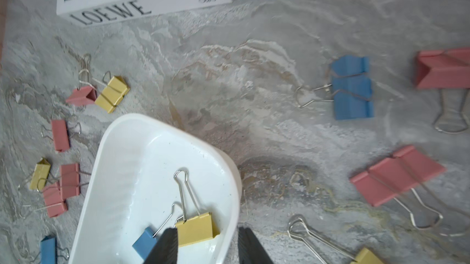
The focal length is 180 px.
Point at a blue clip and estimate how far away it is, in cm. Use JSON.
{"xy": [352, 90], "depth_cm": 16.2}
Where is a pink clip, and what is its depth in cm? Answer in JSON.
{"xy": [82, 97], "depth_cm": 30.2}
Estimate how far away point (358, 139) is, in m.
0.169
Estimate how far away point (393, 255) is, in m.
0.157
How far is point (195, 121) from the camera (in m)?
0.235
